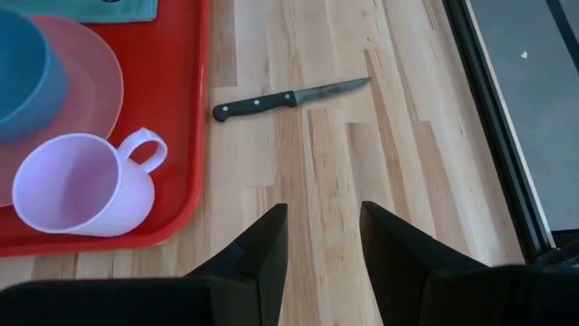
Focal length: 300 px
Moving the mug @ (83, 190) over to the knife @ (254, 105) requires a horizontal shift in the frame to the right.
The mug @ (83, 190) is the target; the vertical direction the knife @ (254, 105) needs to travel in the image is down.
